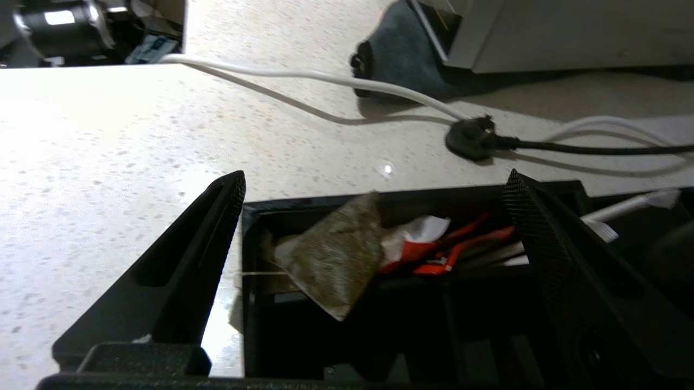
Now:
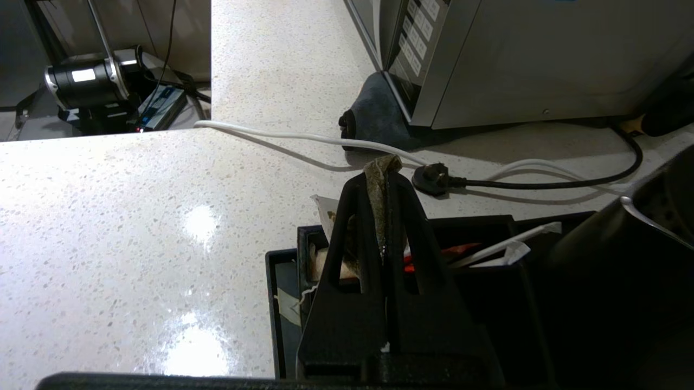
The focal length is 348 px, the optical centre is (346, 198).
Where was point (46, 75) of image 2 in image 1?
[16, 15]
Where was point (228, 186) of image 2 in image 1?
[200, 139]
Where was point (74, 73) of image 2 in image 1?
[47, 15]
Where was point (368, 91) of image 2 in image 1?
[392, 19]
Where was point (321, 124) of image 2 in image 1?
[326, 64]
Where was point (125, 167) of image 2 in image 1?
[61, 109]
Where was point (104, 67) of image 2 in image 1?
[82, 9]
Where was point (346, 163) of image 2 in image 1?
[358, 115]
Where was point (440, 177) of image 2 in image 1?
[485, 135]
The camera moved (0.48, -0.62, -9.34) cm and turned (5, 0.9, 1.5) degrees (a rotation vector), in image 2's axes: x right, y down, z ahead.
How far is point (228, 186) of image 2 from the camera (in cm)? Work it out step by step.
In image 1: (200, 139)
Lens distortion: small
Without the rotation = (200, 139) rotated by (-5, -0.9, -1.5) degrees = (194, 173)
Parallax in x = 194 − 228 = -34 px
Pixels from centre = 194 − 346 = -152 px
Depth = (focal length × move right − pixels from centre × move ahead) ÷ parallax = (348 × 0.48 − (-152) × (-9.34)) ÷ (-34) = (167.04 − 1419.68) ÷ (-34) = -1252.64 ÷ (-34) = 36.8 cm
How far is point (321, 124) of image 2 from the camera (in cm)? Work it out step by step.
In image 1: (326, 64)
Lens distortion: small
Without the rotation = (326, 64) rotated by (-5, -0.9, -1.5) degrees = (318, 98)
Parallax in y = 98 − 124 = -26 px
Pixels from centre = 98 − 198 = -100 px
Depth = (focal length × move down − pixels from centre × move ahead) ÷ parallax = (348 × (-0.62) − (-100) × (-9.34)) ÷ (-26) = (-215.76 − 934) ÷ (-26) = -1149.76 ÷ (-26) = 44.2 cm
